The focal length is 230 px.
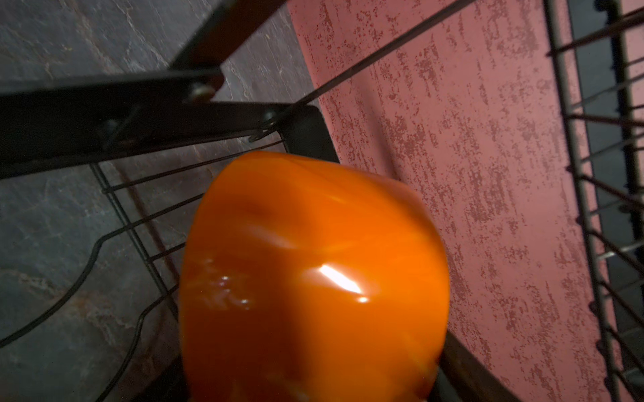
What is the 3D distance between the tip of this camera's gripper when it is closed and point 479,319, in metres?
0.429

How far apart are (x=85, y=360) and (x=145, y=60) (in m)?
0.168

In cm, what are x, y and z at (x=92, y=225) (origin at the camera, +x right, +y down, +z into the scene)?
(-11.4, 1.4, 11.4)

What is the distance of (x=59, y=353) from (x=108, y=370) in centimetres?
2.1

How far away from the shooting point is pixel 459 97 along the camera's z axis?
1.063ft

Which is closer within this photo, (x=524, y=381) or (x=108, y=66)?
(x=108, y=66)

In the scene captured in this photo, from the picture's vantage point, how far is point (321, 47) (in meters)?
0.396

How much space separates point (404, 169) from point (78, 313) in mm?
390

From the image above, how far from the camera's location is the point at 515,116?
302 mm

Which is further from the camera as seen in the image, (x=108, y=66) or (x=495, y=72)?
(x=495, y=72)

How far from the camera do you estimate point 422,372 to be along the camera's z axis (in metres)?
0.064

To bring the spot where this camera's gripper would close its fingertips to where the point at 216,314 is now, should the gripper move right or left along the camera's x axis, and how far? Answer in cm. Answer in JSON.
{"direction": "left", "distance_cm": 2.5}

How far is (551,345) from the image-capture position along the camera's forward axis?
34.9 cm

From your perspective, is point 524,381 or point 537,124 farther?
point 524,381

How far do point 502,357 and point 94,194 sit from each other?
1.872 feet

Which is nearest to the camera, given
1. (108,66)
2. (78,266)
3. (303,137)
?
(78,266)

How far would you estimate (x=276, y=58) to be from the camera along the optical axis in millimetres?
305

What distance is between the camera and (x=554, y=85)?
0.914 feet

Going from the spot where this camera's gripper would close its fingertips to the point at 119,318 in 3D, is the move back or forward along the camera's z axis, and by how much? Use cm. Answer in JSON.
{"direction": "forward", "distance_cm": 2.0}

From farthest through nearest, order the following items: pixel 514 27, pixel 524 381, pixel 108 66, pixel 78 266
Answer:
pixel 524 381 > pixel 514 27 > pixel 108 66 > pixel 78 266

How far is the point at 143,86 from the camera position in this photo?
5.4 centimetres

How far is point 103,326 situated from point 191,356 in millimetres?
89

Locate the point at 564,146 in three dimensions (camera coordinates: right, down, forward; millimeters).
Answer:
(313, -58, 288)

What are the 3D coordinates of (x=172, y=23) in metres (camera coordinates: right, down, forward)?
(-0.118, -0.130, 0.183)

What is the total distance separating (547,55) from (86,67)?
432 millimetres

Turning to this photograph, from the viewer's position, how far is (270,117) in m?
0.164

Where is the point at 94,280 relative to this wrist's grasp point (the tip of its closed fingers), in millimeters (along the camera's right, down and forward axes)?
(-108, -11, 16)
